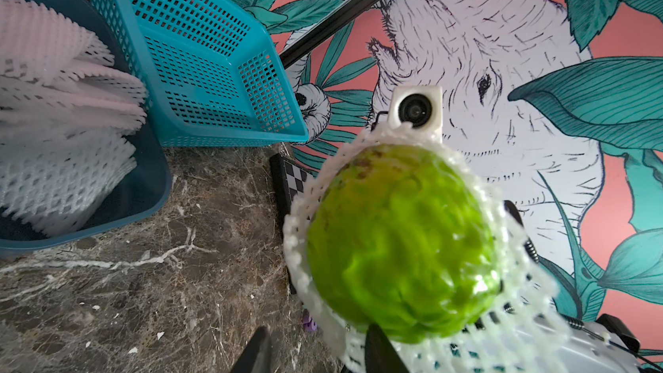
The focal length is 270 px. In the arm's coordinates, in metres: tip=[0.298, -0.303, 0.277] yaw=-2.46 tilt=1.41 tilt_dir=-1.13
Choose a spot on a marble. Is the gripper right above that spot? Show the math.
Marble: at (97, 333)
Where the gripper would land: (316, 338)
Gap right in the picture ≈ 0.019 m (measured in the arm's xy plane; from this camera angle, the point appears left of the landing spot)
Gap up in the picture ≈ 0.058 m
Picture right, in the arm's axes = (cos(yaw), sin(yaw)) = (cos(-2.46), sin(-2.46)) = (-0.777, -0.630)
Picture up, in the arm's axes = (-sin(yaw), cos(yaw)) = (0.630, -0.777)
Move = gap right × picture right + gap up × picture up = 0.019 × (-0.777, -0.630) + 0.058 × (0.630, -0.777) = (0.022, -0.057) m
Target = tip + move = (0.298, -0.303) + (0.022, -0.057) = (0.320, -0.360) m
Length of the move = √(0.022² + (-0.057)²) = 0.061 m
Lined up (within 0.02 m)? 0.061 ≥ 0.02, so no
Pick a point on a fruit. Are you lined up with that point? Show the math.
Fruit: at (403, 259)
Where the gripper would land: (316, 338)
Gap right in the picture ≈ -0.012 m (measured in the arm's xy plane; from this camera angle, the point appears right of the landing spot)
Gap up in the picture ≈ 0.010 m
Picture right, in the arm's axes = (cos(yaw), sin(yaw)) = (cos(-2.46), sin(-2.46)) = (-0.777, -0.630)
Picture up, in the arm's axes = (-sin(yaw), cos(yaw)) = (0.630, -0.777)
Move = gap right × picture right + gap up × picture up = -0.012 × (-0.777, -0.630) + 0.010 × (0.630, -0.777) = (0.016, 0.000) m
Target = tip + move = (0.298, -0.303) + (0.016, 0.000) = (0.314, -0.303) m
Length of the move = √(0.016² + 0.000²) = 0.016 m
Lined up (within 0.02 m)? 0.016 < 0.02, so yes
